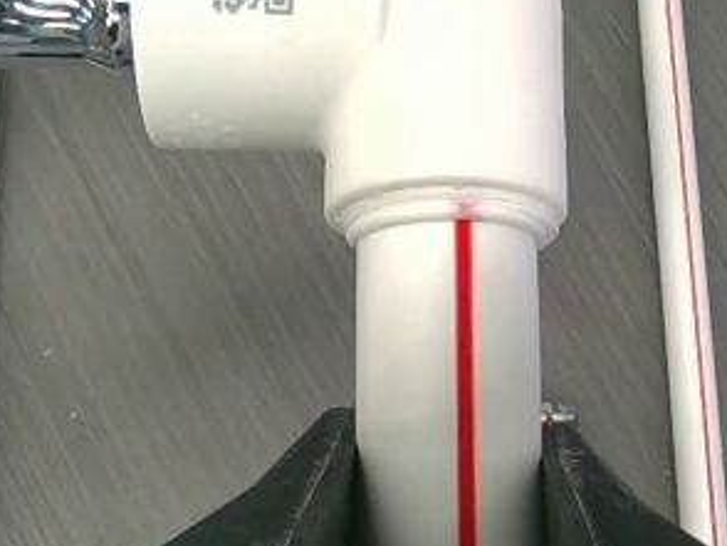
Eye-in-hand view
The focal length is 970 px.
| the point at [213, 240] vs the point at [367, 21] nearer | the point at [367, 21] |
| nearest to cam (the point at [174, 443]|the point at [253, 507]) | the point at [253, 507] |
| depth of the point at [673, 374] | 50.8 cm |
| Euclidean distance the point at [367, 21] to the point at [579, 208] | 43.3 cm |
| the point at [579, 208] distance from lens | 54.2 cm |
| the point at [75, 394] depth estimate | 50.0 cm |
